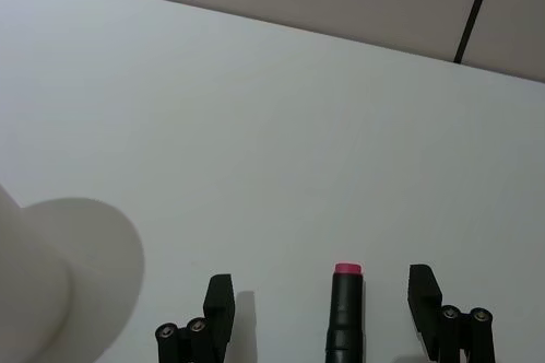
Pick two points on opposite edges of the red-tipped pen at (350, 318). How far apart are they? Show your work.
Real size ~ 1.6 cm
Edge pixels: (329, 318), (364, 318)
Size in pixels = 364 - 329 = 35 px
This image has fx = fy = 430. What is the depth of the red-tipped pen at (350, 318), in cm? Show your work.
Depth = focal length * real size / size in pixels = 430 * 1.6 / 35 = 19.7 cm
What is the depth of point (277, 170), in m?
0.26
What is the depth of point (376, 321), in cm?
21.6
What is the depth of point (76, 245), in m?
0.24
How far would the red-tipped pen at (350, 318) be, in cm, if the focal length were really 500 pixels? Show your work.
Depth = focal length * real size / size in pixels = 500 * 1.6 / 35 = 22.9 cm
